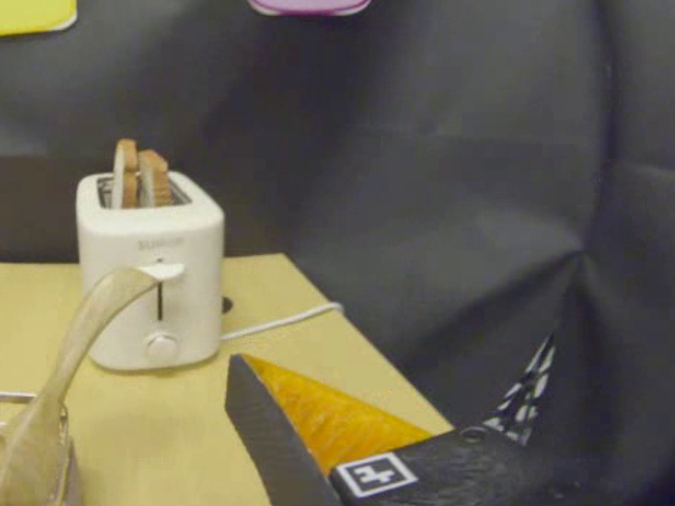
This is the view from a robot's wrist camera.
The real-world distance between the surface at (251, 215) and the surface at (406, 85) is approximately 27.3 centimeters.
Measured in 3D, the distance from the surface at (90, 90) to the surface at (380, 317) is 51.1 centimeters.
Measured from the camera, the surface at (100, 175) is 48.6 centimeters away.
